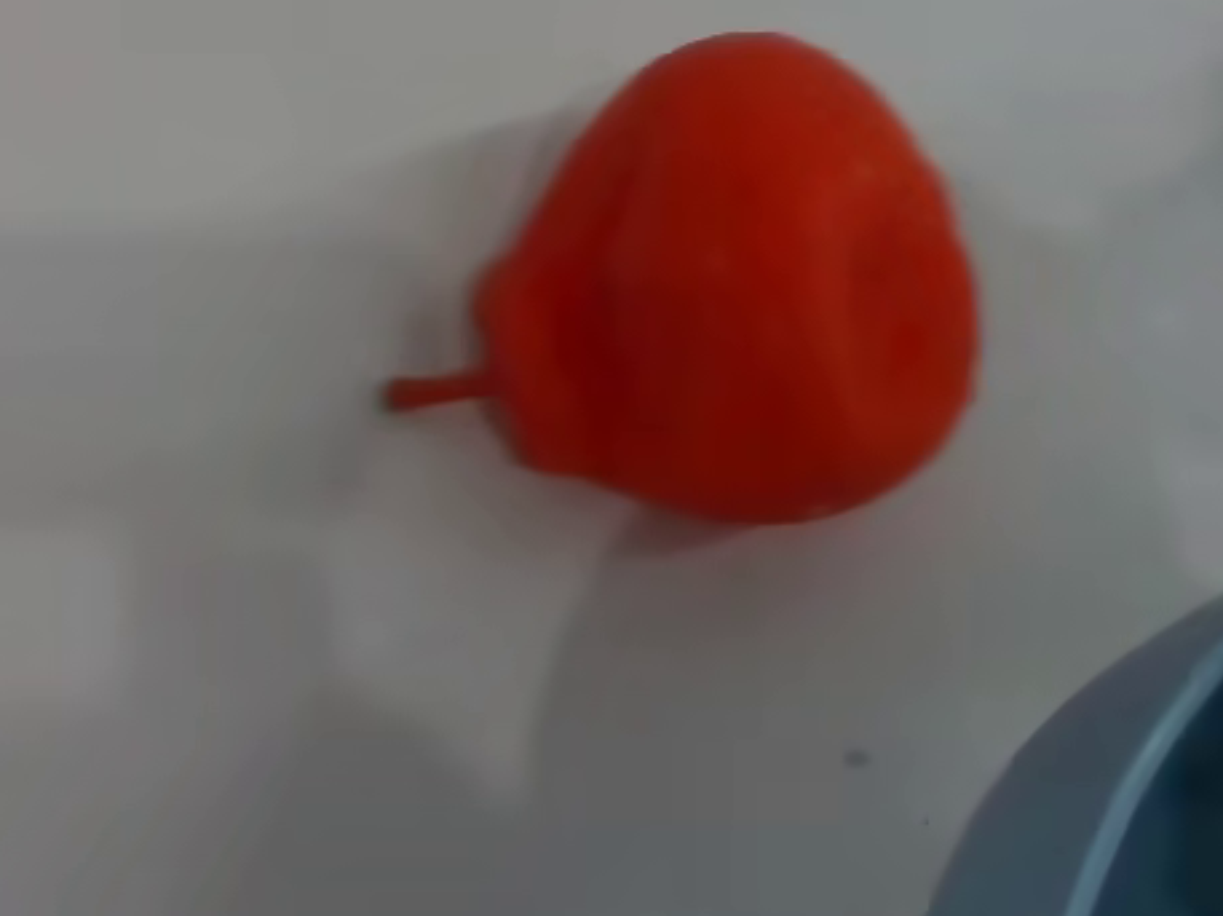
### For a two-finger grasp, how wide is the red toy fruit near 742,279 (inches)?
3.2 inches

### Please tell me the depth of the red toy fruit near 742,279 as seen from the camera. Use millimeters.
251 millimeters

